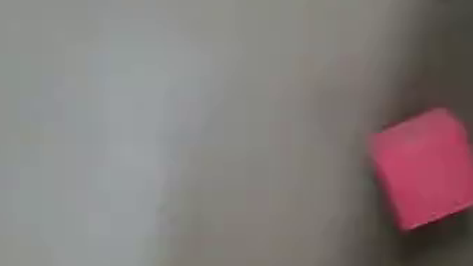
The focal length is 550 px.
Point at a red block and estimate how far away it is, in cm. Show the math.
Location: (425, 160)
Opposite edges: (409, 120), (447, 216)
Size in pixels = sqrt((447 - 409)^2 + (216 - 120)^2) = 103 px
Actual size: about 7.3 cm
Distance = focal length * actual size / size in pixels = 550 * 7.3 / 103 = 39.0 cm
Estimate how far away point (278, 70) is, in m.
0.410
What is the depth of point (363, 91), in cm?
41.0
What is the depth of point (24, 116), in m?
0.433
